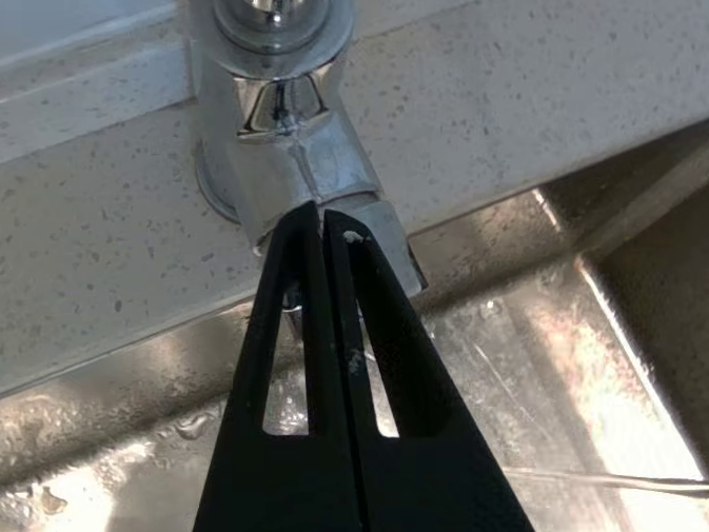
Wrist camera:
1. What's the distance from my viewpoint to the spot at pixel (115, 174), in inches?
10.3
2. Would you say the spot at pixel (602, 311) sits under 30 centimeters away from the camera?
no
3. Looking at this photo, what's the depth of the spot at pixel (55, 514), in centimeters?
40.8
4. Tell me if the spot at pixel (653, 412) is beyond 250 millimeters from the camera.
yes
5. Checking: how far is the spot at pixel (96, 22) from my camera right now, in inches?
8.9
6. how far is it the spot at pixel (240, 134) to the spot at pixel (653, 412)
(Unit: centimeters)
38.3
